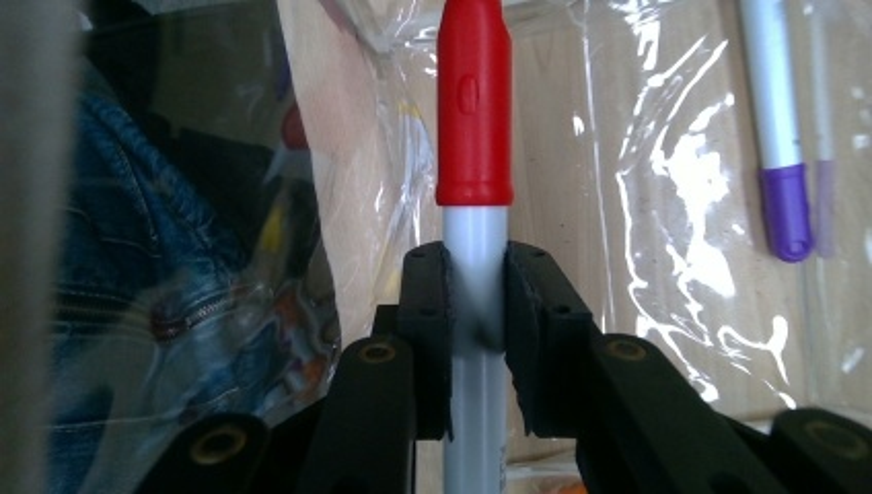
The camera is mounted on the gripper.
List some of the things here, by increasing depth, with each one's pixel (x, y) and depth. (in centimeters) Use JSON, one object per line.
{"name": "purple capped white marker", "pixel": [784, 192], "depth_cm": 20.5}
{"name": "clear plastic package", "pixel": [636, 143], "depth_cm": 22.0}

